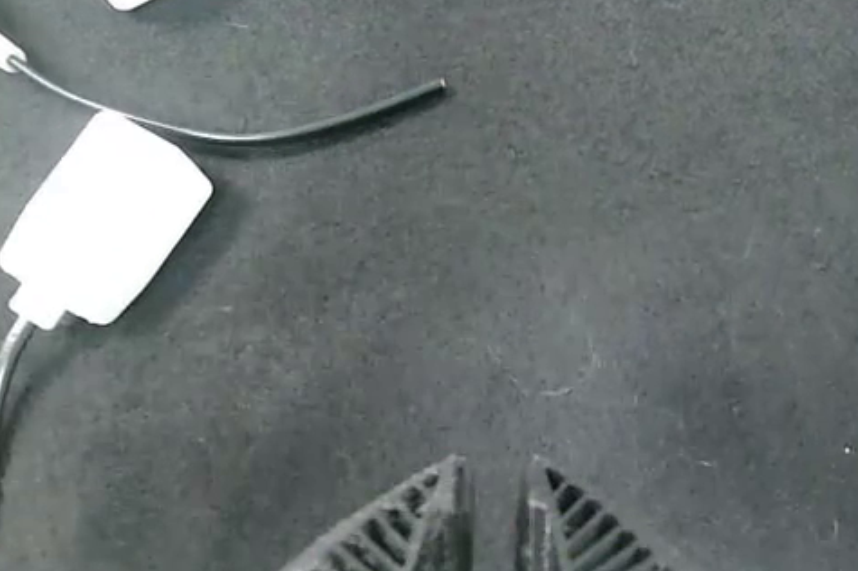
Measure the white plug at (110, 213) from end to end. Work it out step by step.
Actual span: about 5.6 cm
Endpoints: (30, 321), (164, 141)
Apparent span = sqrt((164 - 30)^2 + (321 - 141)^2) = 224 px
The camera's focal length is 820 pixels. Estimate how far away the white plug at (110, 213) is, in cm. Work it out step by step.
Distance from the camera = focal length * actual span / apparent span = 820 * 5.6 / 224 = 20.5 cm
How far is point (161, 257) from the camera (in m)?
0.215
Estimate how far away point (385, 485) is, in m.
0.200
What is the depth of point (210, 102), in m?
0.228
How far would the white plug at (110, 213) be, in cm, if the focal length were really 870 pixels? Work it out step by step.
Distance from the camera = focal length * actual span / apparent span = 870 * 5.6 / 224 = 21.8 cm
